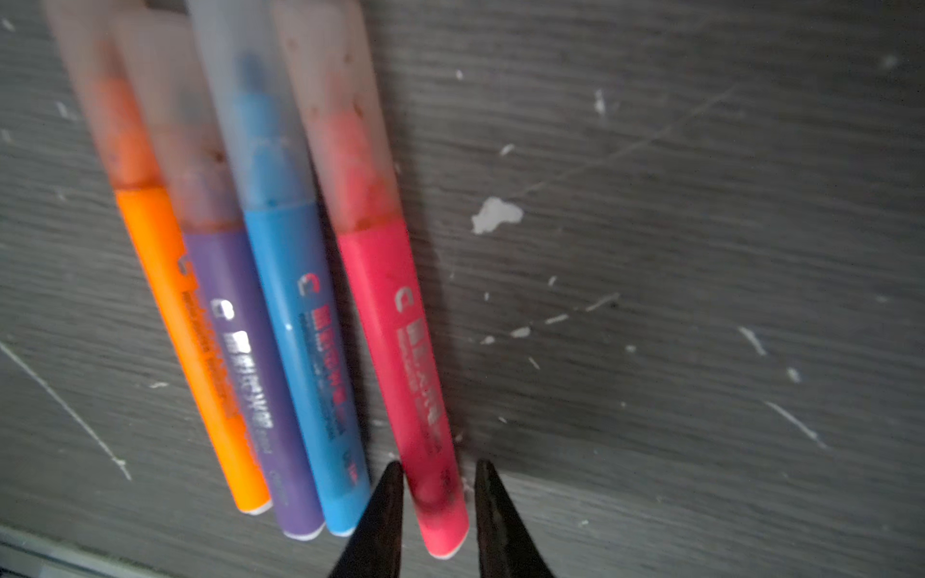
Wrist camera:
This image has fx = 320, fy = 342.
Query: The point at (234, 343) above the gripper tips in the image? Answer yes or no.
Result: Yes.
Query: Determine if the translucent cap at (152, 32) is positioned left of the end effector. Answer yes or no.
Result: Yes.
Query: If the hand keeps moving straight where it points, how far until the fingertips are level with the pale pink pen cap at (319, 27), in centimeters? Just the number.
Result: 0.8
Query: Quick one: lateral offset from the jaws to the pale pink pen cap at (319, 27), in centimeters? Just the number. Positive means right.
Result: -2.0
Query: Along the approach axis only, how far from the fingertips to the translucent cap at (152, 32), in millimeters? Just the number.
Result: 10
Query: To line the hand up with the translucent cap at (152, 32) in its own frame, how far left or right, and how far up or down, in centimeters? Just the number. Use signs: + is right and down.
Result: -5.1, -10.0
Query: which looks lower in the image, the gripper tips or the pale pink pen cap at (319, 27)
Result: The gripper tips.
